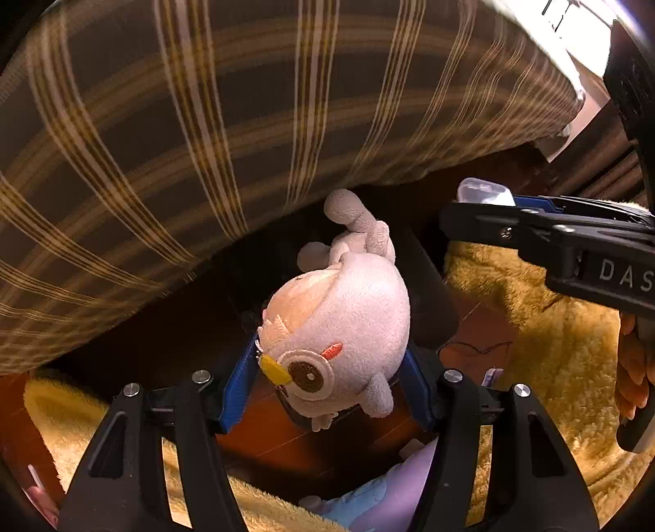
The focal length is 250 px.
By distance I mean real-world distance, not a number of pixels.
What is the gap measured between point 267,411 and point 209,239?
343mm

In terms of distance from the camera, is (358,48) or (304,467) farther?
(304,467)

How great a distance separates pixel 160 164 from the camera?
72 millimetres

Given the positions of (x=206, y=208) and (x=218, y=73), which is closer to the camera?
(x=218, y=73)

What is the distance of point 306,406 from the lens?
0.09 meters

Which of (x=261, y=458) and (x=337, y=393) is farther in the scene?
(x=261, y=458)

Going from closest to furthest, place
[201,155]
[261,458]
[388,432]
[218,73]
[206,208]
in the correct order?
[218,73]
[201,155]
[206,208]
[261,458]
[388,432]

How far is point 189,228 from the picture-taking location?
117 millimetres

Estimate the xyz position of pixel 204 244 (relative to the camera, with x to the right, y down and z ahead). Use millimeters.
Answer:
(-76, -12, 143)

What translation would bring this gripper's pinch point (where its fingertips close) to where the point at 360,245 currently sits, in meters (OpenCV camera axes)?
(0.018, -0.045, 0.007)

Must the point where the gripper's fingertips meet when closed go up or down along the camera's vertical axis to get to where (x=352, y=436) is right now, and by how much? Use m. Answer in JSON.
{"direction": "down", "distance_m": 0.271}

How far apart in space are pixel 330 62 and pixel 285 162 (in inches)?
2.09

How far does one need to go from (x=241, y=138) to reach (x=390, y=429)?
487mm

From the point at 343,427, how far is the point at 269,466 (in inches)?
6.08

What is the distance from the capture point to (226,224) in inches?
5.37

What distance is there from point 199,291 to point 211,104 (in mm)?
344

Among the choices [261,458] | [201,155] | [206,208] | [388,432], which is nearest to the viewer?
[201,155]

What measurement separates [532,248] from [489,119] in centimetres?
18.5

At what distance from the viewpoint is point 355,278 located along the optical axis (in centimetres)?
9.6

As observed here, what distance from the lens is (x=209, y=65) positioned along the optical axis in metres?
0.05

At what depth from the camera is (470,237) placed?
0.331 feet

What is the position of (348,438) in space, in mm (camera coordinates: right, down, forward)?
(35, 309, 368)

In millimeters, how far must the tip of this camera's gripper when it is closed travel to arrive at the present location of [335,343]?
46

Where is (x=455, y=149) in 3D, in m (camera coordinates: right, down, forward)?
(0.126, -0.114, 0.209)

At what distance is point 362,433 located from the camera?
37.4cm

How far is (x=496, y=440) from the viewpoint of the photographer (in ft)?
0.18

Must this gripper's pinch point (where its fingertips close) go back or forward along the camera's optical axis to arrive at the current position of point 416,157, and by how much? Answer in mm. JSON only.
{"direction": "forward", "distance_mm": 54}
